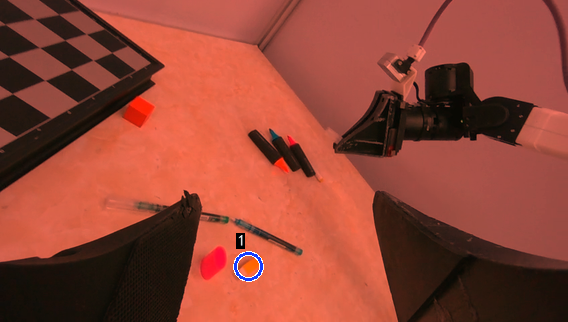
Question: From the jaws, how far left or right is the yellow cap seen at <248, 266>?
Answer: left: 1.9 inches

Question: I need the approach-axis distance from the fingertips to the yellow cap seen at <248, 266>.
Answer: approx. 1.8 inches

